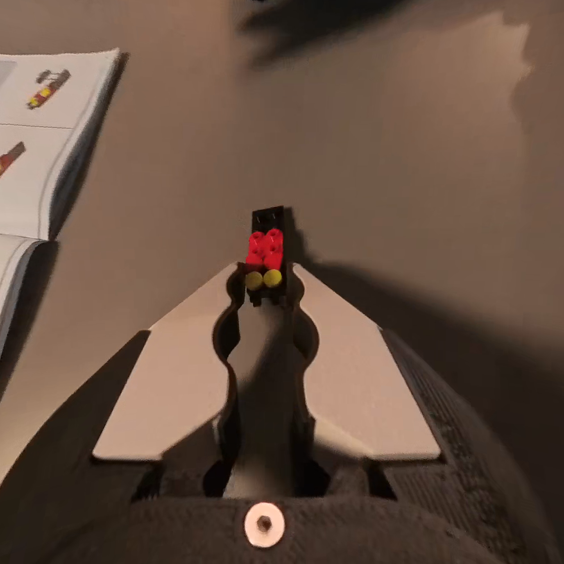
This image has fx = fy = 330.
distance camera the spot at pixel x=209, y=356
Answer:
It's 84 mm away.
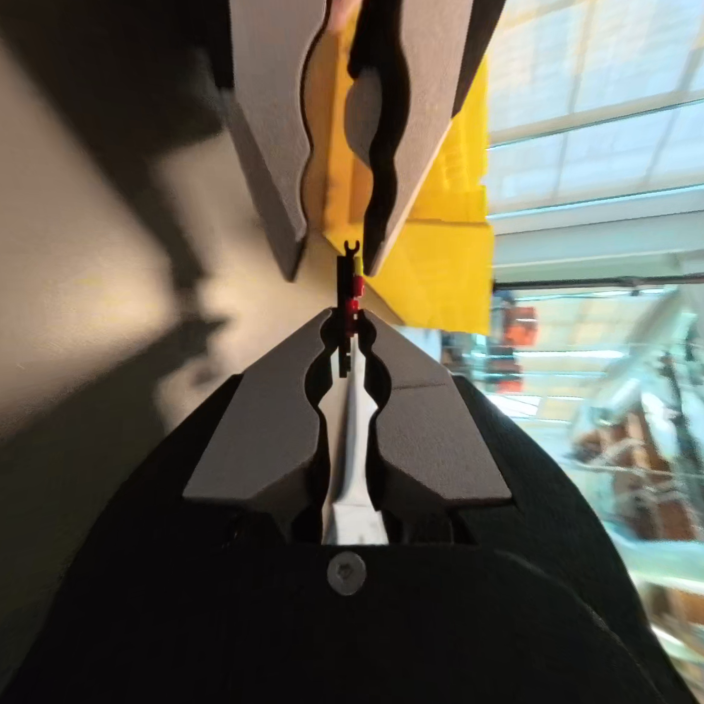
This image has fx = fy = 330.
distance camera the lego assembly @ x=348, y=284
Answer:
It's 127 mm away.
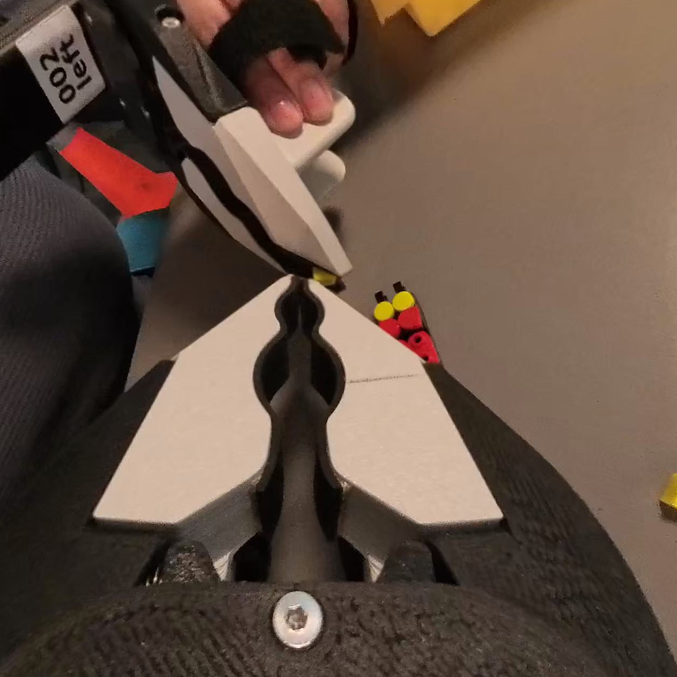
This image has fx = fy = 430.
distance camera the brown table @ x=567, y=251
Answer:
It's 152 mm away.
